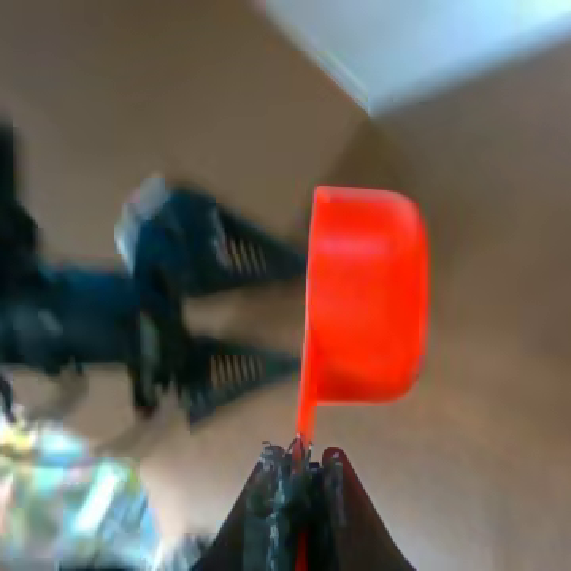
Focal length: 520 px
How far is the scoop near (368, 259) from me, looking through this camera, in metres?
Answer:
Approx. 0.110 metres
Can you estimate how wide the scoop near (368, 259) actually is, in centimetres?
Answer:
Approx. 2.6 centimetres
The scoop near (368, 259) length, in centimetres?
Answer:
Approx. 4.8 centimetres
